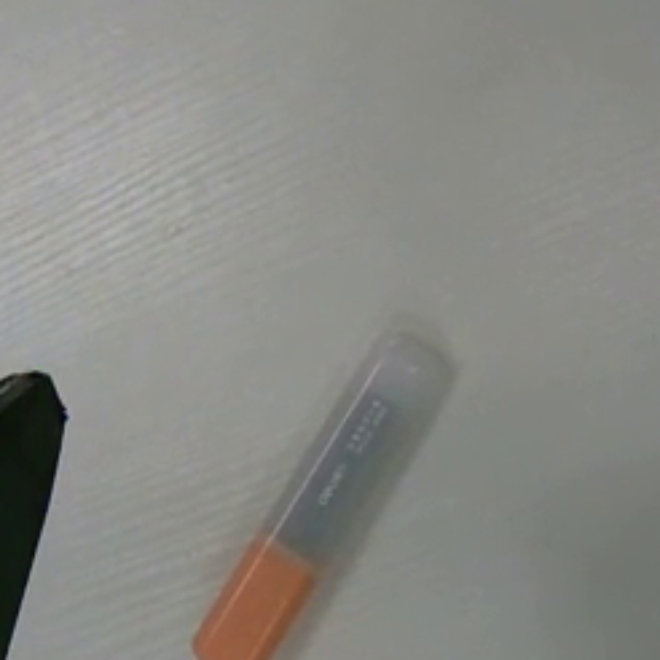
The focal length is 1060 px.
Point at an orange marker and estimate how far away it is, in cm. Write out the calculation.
Location: (376, 430)
Edge pixels: (290, 489), (349, 526)
Size in pixels = sqrt((349 - 290)^2 + (526 - 489)^2) = 70 px
True size: about 2.2 cm
Distance = focal length * true size / size in pixels = 1060 * 2.2 / 70 = 33.3 cm
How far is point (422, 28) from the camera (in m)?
0.338
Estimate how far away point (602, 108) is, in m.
0.327
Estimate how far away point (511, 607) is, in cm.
32.2
